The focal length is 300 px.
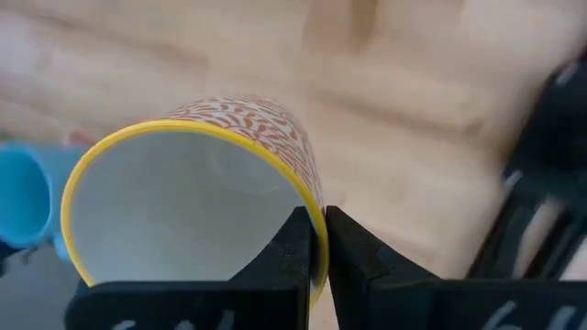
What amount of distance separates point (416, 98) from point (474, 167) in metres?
0.10

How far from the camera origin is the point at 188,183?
12.6cm

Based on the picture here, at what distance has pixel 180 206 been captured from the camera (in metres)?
0.12

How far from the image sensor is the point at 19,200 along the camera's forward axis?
28.8cm

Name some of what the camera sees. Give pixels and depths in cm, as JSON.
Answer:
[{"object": "wooden table", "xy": [414, 82], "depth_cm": 32.0}]

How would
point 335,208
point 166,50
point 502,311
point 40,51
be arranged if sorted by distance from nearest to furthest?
1. point 502,311
2. point 335,208
3. point 166,50
4. point 40,51

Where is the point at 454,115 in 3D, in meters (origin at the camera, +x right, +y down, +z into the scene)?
(0.177, -0.056, 0.318)

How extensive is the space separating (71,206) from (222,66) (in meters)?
0.31

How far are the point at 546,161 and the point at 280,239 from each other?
328 mm

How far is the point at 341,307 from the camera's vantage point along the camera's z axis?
0.270 ft

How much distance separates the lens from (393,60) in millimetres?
320

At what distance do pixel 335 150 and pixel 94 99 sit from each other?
34.8cm

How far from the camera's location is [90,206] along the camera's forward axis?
0.290 ft

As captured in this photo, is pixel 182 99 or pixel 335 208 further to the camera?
pixel 182 99

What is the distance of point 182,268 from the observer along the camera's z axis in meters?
0.11

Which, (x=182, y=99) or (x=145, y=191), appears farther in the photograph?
(x=182, y=99)

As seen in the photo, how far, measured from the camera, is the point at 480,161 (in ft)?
1.05

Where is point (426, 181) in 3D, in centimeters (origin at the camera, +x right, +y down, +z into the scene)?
(15.6, 1.5, 33.8)
